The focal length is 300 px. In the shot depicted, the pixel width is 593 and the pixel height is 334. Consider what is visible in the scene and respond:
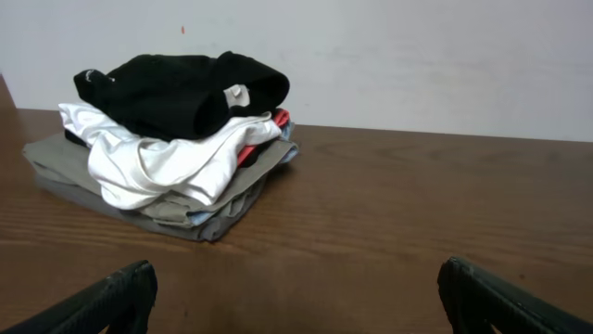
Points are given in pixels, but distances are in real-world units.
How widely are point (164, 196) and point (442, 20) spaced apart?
0.534 metres

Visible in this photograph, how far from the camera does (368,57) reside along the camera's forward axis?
1.839ft

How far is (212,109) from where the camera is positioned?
0.330 meters

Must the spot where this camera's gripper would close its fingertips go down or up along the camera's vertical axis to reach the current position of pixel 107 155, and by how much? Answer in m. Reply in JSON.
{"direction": "up", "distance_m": 0.045}

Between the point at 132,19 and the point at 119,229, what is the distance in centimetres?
38.7

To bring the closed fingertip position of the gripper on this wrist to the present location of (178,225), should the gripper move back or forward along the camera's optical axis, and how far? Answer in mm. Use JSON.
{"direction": "forward", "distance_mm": 194}

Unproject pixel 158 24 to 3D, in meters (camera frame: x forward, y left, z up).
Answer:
(0.526, 0.246, 0.251)

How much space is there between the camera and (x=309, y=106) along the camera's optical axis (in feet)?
1.994

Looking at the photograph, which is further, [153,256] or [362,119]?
[362,119]

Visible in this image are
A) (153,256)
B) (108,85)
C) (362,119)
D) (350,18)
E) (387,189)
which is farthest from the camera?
(362,119)

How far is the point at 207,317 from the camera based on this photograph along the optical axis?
256 mm

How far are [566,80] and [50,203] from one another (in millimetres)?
885

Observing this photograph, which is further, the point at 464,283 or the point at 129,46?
the point at 129,46

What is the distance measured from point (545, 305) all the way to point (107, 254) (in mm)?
349

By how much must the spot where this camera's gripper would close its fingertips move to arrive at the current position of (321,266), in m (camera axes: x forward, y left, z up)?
(0.217, -0.025, -0.070)

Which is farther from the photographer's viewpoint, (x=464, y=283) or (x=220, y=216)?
(x=220, y=216)

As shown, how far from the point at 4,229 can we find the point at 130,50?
35.9 cm

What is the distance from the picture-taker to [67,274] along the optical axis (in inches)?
11.08

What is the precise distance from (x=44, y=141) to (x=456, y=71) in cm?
67.3

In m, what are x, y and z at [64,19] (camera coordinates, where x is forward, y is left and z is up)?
(0.516, 0.406, 0.256)

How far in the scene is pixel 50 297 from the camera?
260 millimetres

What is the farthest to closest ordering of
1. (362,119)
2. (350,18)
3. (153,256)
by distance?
(362,119)
(350,18)
(153,256)

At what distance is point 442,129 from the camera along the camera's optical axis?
638 millimetres

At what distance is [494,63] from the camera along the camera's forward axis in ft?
1.859

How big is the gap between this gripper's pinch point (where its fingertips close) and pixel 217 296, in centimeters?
21.1

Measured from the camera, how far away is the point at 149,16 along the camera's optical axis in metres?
0.519

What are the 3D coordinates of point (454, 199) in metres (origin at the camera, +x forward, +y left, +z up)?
(0.434, -0.226, -0.046)
